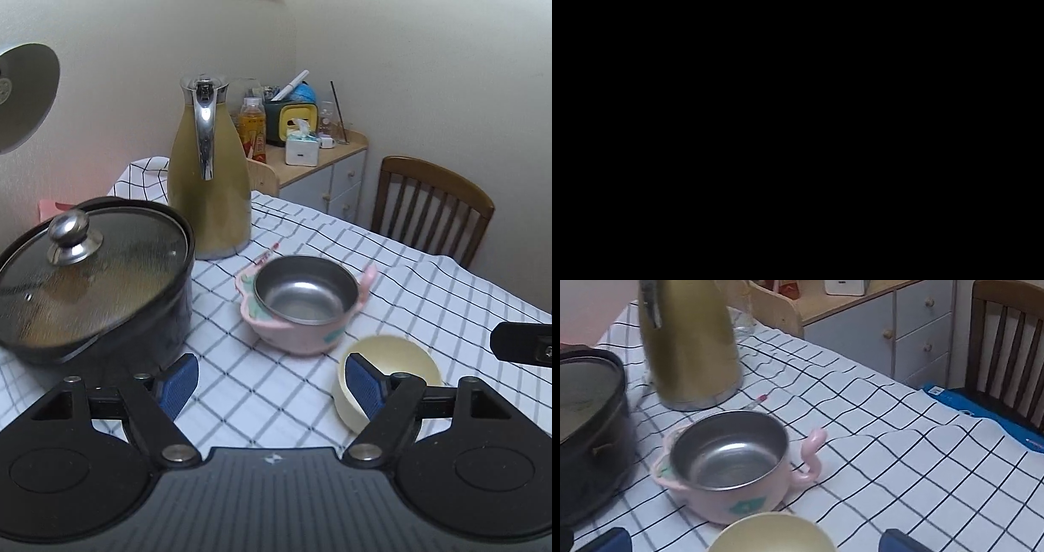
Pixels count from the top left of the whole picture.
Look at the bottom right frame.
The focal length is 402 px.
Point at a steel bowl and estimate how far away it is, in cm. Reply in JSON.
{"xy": [731, 450], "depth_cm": 45.5}
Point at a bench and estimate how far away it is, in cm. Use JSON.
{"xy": [992, 406], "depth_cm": 98.6}
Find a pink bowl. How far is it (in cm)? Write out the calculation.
Pixel: (723, 503)
Endpoints: (665, 488), (824, 435)
Apparent span = √((824 − 665)² + (488 − 435)²) = 168 px
True span ≈ 16.5 cm
Distance = focal length × true span / apparent span = 402 × 16.5 / 168 = 39.5 cm
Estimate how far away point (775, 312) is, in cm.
75.2
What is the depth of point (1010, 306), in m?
0.847
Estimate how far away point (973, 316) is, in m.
0.961
